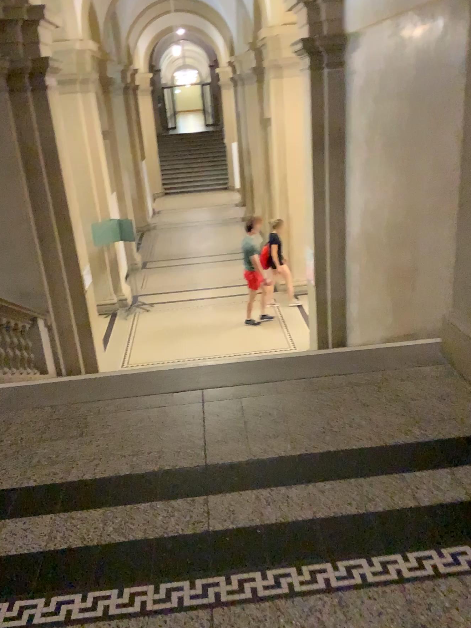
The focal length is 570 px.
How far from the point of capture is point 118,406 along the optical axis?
10.1ft

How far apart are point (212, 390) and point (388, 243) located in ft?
7.72

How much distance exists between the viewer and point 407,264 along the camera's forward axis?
4622mm

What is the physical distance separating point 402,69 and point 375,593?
12.0ft

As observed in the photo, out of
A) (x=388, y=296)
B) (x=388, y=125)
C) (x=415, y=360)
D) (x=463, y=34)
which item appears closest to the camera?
(x=415, y=360)

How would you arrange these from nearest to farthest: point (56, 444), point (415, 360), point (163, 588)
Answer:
point (163, 588), point (56, 444), point (415, 360)

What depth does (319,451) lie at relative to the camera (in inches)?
100

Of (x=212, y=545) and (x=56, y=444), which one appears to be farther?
(x=56, y=444)

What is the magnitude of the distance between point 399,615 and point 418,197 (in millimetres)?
3301

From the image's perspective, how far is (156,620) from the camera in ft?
5.85

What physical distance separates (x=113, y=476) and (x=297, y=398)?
1032 mm

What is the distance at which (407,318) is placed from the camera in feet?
15.6

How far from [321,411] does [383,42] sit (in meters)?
3.13

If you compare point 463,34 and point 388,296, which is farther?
point 388,296

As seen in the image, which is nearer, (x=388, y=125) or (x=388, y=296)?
(x=388, y=125)

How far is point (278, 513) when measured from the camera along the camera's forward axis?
2.18 metres

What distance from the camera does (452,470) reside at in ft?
7.67

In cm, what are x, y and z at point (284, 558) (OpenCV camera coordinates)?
(17, 84, 196)

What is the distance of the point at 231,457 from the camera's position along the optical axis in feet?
8.39

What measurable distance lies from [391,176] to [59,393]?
302 centimetres

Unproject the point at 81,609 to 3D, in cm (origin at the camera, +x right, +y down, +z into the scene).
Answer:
(-49, 94, 183)

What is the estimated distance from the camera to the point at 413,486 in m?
2.26

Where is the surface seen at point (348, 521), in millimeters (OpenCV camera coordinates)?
(416, 763, 2108)
